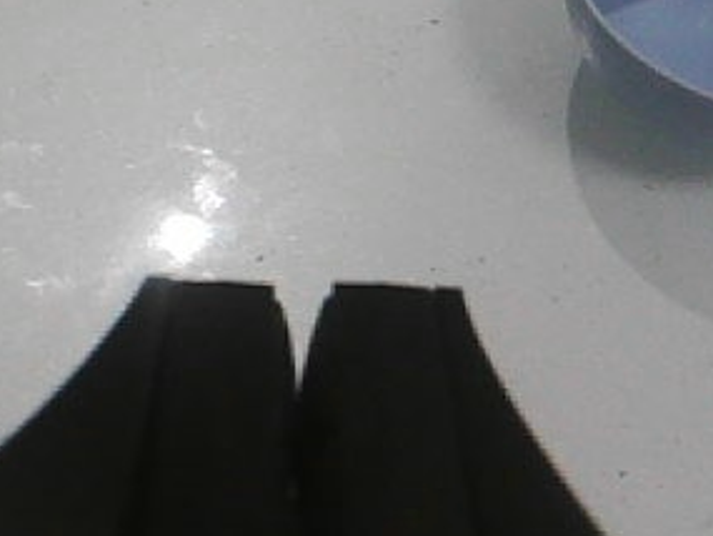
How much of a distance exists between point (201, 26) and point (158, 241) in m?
0.094

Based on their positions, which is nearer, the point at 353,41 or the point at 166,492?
the point at 166,492

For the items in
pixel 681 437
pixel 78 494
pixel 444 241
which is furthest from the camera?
pixel 444 241

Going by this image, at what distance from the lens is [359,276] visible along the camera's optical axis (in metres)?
0.397

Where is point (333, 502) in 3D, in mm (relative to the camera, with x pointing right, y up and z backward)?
(-2, -16, -89)

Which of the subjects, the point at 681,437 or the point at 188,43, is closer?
the point at 681,437

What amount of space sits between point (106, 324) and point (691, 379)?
0.180m

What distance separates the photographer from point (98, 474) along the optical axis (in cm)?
8.7

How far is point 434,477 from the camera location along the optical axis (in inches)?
3.58

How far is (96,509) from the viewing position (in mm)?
83

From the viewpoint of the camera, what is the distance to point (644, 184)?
424 millimetres

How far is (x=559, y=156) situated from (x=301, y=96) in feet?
0.304

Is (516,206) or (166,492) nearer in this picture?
(166,492)

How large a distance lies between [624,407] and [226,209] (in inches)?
5.49

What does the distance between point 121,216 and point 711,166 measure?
0.665ft

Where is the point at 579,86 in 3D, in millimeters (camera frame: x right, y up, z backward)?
(81, 66, -444)

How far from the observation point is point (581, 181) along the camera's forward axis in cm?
42.3

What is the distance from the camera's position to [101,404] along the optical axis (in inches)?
3.80

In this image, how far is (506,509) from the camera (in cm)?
8.8

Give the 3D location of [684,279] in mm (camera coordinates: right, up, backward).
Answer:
(105, -3, -406)

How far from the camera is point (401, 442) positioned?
0.095 meters

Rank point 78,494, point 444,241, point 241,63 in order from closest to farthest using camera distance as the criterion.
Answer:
point 78,494, point 444,241, point 241,63
